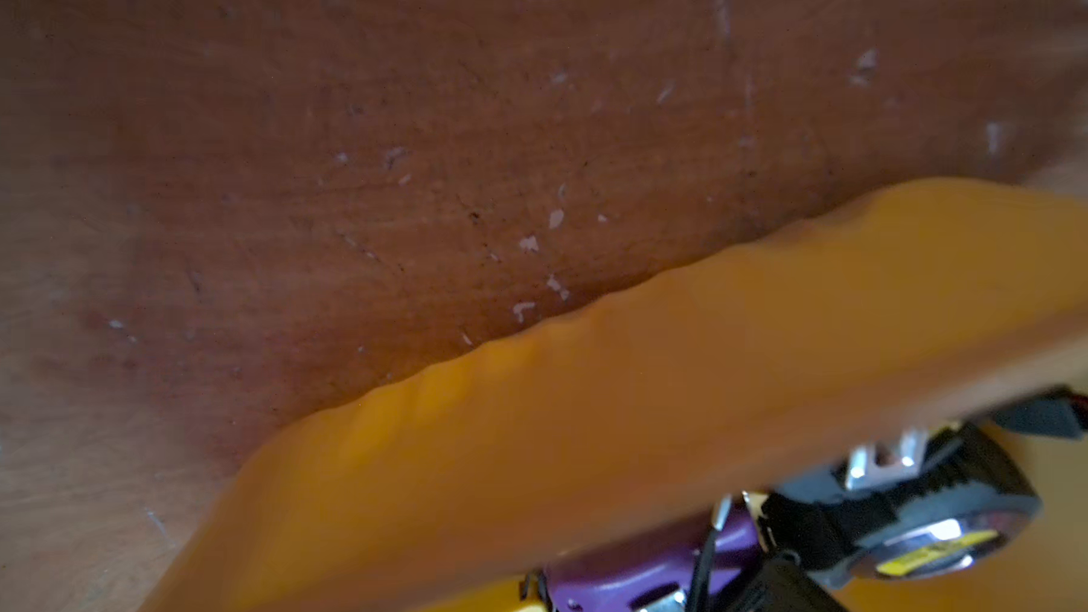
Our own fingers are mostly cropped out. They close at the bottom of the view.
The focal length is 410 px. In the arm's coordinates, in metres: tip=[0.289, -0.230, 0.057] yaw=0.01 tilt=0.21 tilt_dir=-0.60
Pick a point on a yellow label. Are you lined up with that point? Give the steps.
Yellow label: at (940, 550)
Going straight down, the gripper lands at: (531, 441)
Offset right in the image ≈ 0.113 m
Offset up in the image ≈ -0.014 m
Image right, in the arm's axes = (cos(yaw), sin(yaw)) = (cos(0.01), sin(0.01)) = (1.000, 0.010)
Image up, in the arm's axes = (-sin(yaw), cos(yaw)) = (-0.010, 1.000)
Move = offset right × image right + offset up × image up = 0.113 × (1.000, 0.010) + (-0.014) × (-0.010, 1.000) = (0.113, -0.013) m
New position = tip + move = (0.289, -0.230) + (0.113, -0.013) = (0.402, -0.243) m
Distance to move = √(0.113² + (-0.013)²) = 0.114 m
Lined up (within 0.02 m)? 0.114 ≥ 0.02, so no
